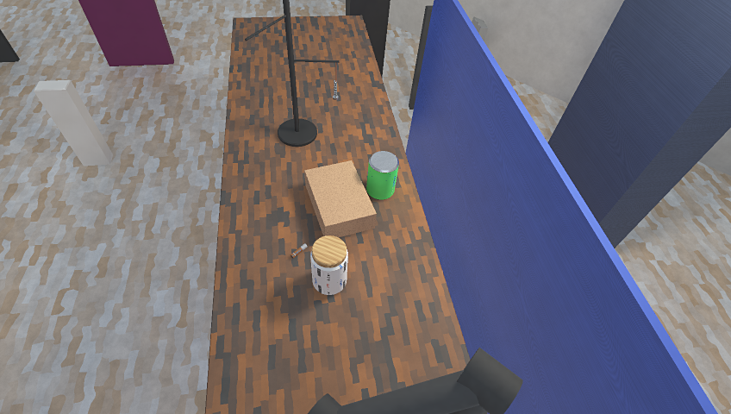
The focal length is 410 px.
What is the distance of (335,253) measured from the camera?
0.817 meters

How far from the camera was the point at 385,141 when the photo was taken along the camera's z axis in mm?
1219

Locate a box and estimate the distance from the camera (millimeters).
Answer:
(340, 199), 991 millimeters

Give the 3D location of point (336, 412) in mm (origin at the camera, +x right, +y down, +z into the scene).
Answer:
(-39, 274, 554)

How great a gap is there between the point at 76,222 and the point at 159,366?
934 mm

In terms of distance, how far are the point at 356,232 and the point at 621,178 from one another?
127.4 centimetres

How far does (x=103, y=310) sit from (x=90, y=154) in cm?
93.9

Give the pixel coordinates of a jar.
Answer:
(329,265)

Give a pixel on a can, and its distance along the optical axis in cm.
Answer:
(382,174), 99.8 cm

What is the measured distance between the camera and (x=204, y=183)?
230.6 centimetres

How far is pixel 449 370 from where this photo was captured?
0.813 m

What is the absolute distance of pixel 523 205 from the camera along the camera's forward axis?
3.753ft

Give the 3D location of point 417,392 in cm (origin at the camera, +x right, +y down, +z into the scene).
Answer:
(6.7, 23.8, 53.1)

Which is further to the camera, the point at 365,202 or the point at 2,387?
the point at 2,387

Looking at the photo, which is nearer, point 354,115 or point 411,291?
point 411,291

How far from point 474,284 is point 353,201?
0.758 meters

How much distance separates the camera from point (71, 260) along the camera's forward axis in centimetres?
195.9

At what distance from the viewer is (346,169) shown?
3.461 feet

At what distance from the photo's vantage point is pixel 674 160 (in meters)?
1.555

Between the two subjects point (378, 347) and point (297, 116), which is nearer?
point (378, 347)
